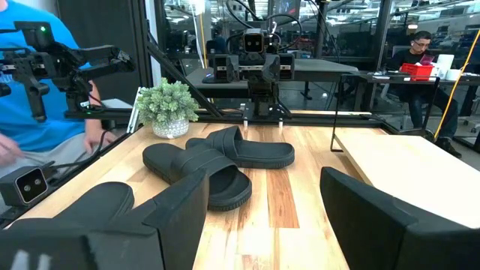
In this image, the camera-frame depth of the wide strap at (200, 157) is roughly 40.0 cm.
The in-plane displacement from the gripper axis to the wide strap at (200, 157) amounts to 8.4 cm left and 11.7 cm down.
